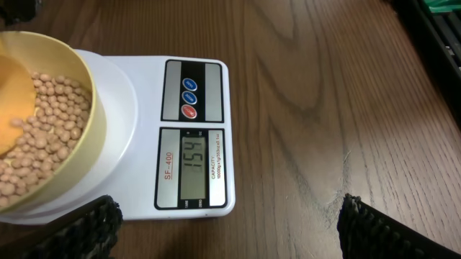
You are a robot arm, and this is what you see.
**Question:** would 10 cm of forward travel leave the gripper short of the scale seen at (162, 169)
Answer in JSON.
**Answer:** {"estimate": false}

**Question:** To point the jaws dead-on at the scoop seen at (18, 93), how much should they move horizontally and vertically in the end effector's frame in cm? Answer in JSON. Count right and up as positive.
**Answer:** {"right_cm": -16.0, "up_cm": 2.0}

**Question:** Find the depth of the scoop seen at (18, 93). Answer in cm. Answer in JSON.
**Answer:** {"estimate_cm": 17.4}

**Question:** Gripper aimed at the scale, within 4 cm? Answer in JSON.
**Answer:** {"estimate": false}

